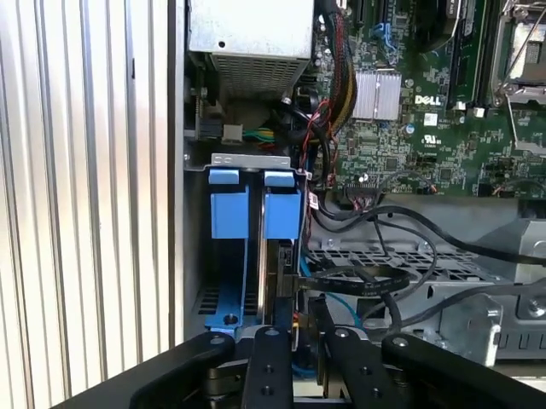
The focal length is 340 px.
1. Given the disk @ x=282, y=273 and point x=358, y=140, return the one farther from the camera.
Point x=358, y=140 is more distant.
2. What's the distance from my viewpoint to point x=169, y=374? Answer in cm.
8.5 centimeters or so.
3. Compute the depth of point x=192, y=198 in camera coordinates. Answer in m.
Around 0.202 meters.
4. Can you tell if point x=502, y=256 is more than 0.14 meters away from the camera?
yes
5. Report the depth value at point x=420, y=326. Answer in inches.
Close to 10.9 inches.
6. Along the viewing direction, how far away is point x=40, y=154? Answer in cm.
The camera is 32.5 centimeters from point x=40, y=154.
